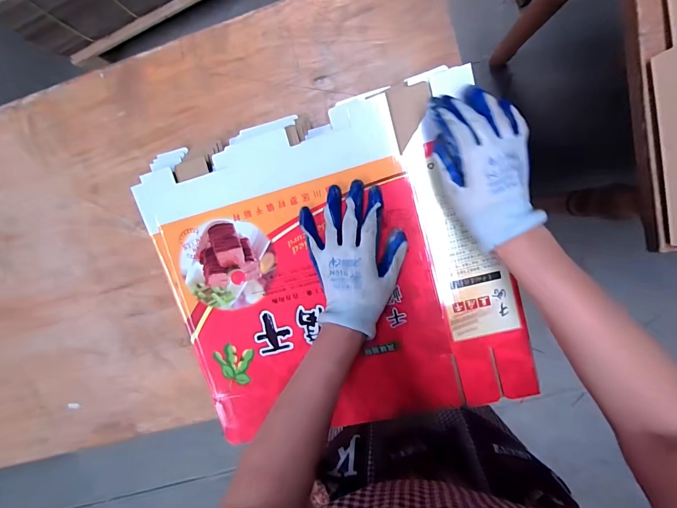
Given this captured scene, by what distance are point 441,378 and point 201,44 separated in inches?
23.12

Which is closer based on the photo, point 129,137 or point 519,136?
point 519,136

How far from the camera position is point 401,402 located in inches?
18.38

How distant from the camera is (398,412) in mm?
471

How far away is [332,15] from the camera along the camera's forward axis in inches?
19.14

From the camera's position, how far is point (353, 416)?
0.477m

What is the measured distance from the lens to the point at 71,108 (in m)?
0.515

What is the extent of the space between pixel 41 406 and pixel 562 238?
1.557 metres

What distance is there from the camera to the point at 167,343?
0.584 metres

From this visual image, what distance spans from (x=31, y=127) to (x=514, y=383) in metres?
0.820

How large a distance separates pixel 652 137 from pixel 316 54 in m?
0.481

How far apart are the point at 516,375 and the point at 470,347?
72 mm

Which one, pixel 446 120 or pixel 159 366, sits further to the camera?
pixel 159 366

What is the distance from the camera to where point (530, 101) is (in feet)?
3.865

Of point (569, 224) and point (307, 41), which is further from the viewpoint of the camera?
point (569, 224)

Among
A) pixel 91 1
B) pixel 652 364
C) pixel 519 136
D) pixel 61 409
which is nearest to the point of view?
pixel 652 364

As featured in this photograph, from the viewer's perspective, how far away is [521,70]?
1146mm

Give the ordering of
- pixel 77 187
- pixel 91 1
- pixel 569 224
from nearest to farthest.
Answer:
pixel 77 187, pixel 91 1, pixel 569 224

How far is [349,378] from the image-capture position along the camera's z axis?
47.7 cm

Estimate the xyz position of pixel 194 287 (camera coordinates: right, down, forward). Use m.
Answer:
(-0.208, 0.049, 0.491)

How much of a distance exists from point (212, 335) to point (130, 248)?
8.51 inches

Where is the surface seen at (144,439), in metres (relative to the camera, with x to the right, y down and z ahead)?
(-1.022, 0.978, 1.803)

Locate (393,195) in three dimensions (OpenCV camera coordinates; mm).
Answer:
(69, -73, 427)
